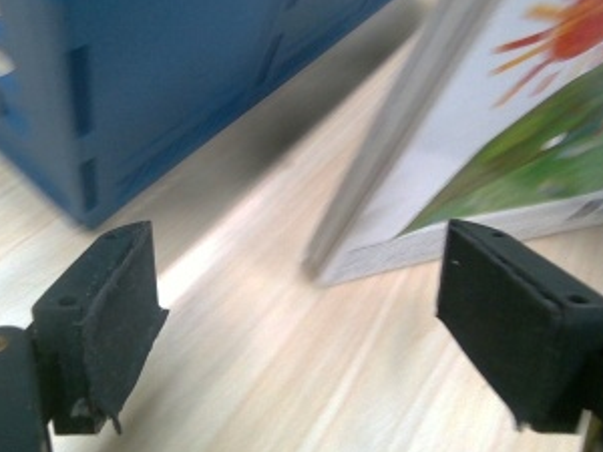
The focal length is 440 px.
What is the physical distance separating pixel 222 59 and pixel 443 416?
13.9 cm

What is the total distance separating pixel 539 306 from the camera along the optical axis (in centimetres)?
7.0

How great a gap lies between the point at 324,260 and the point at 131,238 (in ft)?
0.257

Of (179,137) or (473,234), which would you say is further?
(179,137)

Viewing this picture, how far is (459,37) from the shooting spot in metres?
0.092

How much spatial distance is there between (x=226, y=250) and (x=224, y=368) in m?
0.040

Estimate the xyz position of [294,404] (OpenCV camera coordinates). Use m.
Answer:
(-0.003, 0.056, 0.138)

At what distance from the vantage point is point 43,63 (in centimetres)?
7.7

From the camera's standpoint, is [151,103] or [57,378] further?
[151,103]

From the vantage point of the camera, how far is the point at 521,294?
0.074m

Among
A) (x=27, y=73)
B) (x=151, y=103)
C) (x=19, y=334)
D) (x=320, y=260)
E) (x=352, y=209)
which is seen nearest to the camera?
(x=19, y=334)

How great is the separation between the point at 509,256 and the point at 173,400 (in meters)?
0.098

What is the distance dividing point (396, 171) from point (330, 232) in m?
0.033

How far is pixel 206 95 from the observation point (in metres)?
0.134

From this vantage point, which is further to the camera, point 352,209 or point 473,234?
point 352,209

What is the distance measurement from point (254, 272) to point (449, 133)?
77 mm

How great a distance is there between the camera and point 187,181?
159mm

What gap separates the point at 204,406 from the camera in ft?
0.420

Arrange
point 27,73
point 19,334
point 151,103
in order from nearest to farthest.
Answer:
1. point 19,334
2. point 27,73
3. point 151,103

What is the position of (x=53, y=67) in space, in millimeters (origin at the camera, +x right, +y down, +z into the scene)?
(-46, -29, 76)

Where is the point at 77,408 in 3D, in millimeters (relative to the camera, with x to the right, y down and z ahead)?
(-34, 28, 63)

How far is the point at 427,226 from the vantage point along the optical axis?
155mm

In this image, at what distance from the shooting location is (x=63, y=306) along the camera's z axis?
0.063m
